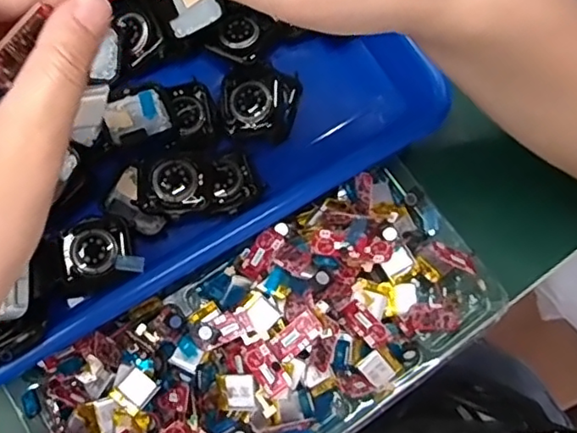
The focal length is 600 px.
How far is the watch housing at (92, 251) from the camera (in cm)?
32.8
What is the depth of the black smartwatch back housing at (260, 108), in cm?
35.0
